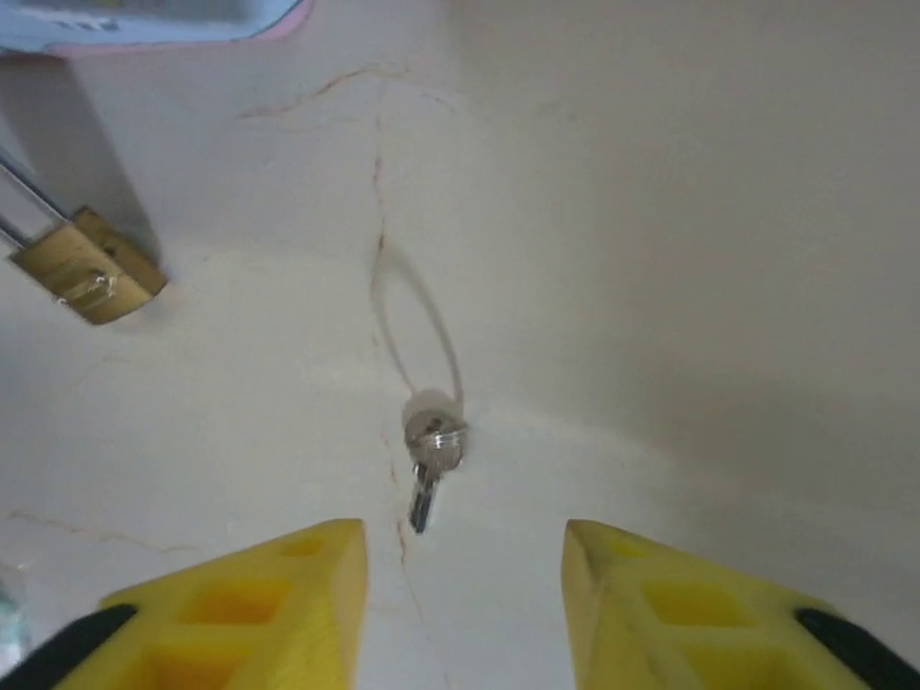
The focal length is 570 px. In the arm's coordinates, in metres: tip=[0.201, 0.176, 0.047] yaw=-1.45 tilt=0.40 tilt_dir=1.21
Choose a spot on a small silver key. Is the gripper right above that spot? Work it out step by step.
Small silver key: at (436, 434)
Going straight down, the gripper lands at: (521, 453)
Offset right in the picture ~ -0.021 m
Offset up in the picture ~ 0.001 m
Picture right, in the arm's axes = (cos(yaw), sin(yaw)) = (cos(-1.45), sin(-1.45)) = (0.121, -0.993)
Picture up, in the arm's axes = (-sin(yaw), cos(yaw)) = (0.993, 0.121)
Move = offset right * picture right + offset up * picture up = -0.021 * (0.121, -0.993) + 0.001 * (0.993, 0.121) = (-0.002, 0.021) m
New position = tip + move = (0.201, 0.176) + (-0.002, 0.021) = (0.199, 0.197) m
Distance to move = sqrt((-0.002)**2 + 0.021**2) = 0.021 m
Lined up (within 0.02 m)? 0.021 >= 0.02, so no
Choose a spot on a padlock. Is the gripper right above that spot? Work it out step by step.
Padlock: at (84, 262)
Going straight down, the gripper lands at: (521, 453)
Offset right in the picture ~ -0.105 m
Offset up in the picture ~ 0.039 m
Picture right, in the arm's axes = (cos(yaw), sin(yaw)) = (cos(-1.45), sin(-1.45)) = (0.121, -0.993)
Picture up, in the arm's axes = (-sin(yaw), cos(yaw)) = (0.993, 0.121)
Move = offset right * picture right + offset up * picture up = -0.105 * (0.121, -0.993) + 0.039 * (0.993, 0.121) = (0.026, 0.109) m
New position = tip + move = (0.201, 0.176) + (0.026, 0.109) = (0.227, 0.285) m
Distance to move = sqrt(0.026**2 + 0.109**2) = 0.112 m
Lined up (within 0.02 m)? 0.112 >= 0.02, so no
